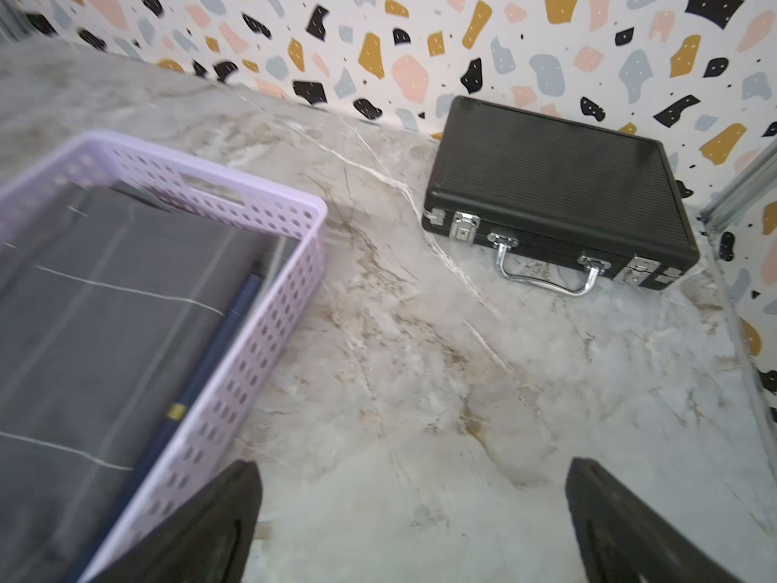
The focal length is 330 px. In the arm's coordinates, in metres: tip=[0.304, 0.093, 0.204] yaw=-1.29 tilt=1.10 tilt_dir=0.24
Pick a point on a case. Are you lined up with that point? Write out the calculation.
Case: pixel (556, 172)
Going straight down, the gripper lands at: (396, 520)
Gap right in the image ≈ 0.170 m
Gap up in the image ≈ 0.318 m
Image right, in the arm's axes = (cos(yaw), sin(yaw)) = (cos(-1.29), sin(-1.29)) = (0.277, -0.961)
Image up, in the arm's axes = (-sin(yaw), cos(yaw)) = (0.961, 0.277)
Move = gap right * image right + gap up * image up = 0.170 * (0.277, -0.961) + 0.318 * (0.961, 0.277) = (0.353, -0.075) m
Goal = tip + move = (0.304, 0.093) + (0.353, -0.075) = (0.657, 0.018) m
Distance to move = sqrt(0.353^2 + (-0.075)^2) = 0.361 m
Lined up (within 0.02 m)? 0.361 >= 0.02, so no
